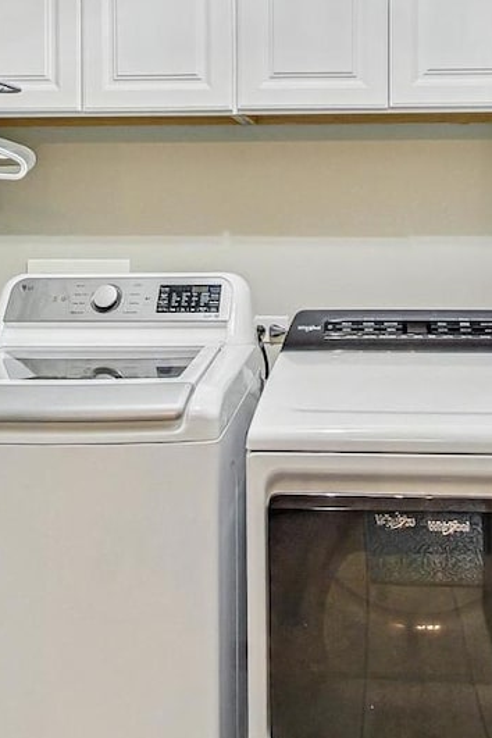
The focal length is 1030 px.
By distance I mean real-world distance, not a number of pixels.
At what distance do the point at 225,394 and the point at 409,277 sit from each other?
0.98 m

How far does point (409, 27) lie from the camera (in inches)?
91.3

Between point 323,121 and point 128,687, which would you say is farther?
point 323,121

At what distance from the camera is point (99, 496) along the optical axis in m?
1.75

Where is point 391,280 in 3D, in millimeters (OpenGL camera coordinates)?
(381, 234, -2687)

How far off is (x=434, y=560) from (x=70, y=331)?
3.76 ft

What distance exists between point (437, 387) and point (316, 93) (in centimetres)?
80

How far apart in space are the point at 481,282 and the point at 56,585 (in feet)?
4.71

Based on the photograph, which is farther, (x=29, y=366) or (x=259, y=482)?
(x=29, y=366)

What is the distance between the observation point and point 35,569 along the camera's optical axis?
1764mm

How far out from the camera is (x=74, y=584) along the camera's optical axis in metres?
1.76

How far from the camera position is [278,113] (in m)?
2.38

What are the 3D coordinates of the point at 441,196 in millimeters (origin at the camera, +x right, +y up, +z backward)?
(509, 450, -2664)

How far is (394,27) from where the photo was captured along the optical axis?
2.32 meters

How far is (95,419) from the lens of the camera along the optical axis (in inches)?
68.5

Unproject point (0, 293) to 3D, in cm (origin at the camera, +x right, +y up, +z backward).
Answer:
(-65, 20, -273)

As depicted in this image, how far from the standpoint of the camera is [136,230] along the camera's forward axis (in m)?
2.74

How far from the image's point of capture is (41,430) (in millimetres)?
1748

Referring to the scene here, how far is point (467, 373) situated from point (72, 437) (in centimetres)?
84

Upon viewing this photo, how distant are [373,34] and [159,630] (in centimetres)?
141

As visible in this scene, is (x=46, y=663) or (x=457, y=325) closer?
(x=46, y=663)
